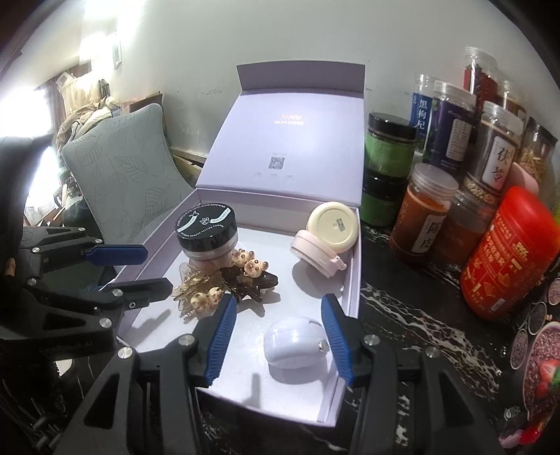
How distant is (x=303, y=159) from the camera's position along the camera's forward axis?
0.27 m

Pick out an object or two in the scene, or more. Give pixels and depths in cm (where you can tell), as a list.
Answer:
- red canister (508, 252)
- white earbud case (292, 345): 13.9 cm
- open lilac box (354, 280)
- grey leaf-pattern cushion (119, 182): 61.2 cm
- black-lidded jar (207, 226): 21.1 cm

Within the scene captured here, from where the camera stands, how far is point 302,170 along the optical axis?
0.26 m

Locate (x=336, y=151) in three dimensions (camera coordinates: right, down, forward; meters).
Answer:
(0.077, -0.121, 0.261)

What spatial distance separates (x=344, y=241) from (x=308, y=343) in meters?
0.11

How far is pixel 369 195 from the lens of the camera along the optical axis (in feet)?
0.91

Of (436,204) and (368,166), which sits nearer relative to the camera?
(436,204)

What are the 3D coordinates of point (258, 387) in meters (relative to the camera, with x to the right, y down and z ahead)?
(-0.017, 0.127, 0.156)

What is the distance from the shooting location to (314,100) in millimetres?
295

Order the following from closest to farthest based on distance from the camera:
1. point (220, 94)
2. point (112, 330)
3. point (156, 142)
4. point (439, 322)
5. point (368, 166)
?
point (112, 330), point (439, 322), point (368, 166), point (220, 94), point (156, 142)

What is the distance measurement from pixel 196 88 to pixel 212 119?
0.15 meters

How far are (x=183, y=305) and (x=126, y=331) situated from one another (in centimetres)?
8.3

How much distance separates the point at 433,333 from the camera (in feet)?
0.58

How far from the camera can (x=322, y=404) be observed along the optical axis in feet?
0.46

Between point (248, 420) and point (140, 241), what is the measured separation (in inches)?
28.84

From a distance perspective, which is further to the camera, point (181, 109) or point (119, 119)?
point (181, 109)

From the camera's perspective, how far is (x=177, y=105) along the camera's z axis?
733 millimetres

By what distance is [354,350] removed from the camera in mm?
73
